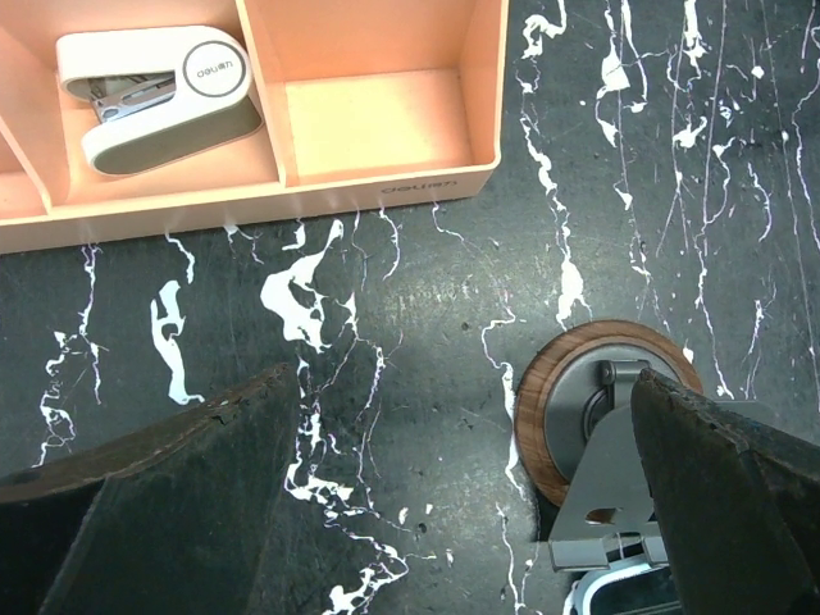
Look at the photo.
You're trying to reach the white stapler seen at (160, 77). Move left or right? In this image, the white stapler seen at (160, 77) sits on the gripper's left.
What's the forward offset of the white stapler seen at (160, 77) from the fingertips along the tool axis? Depth-wise, along the approach, the white stapler seen at (160, 77) lies in front of the fingers by 105 mm.
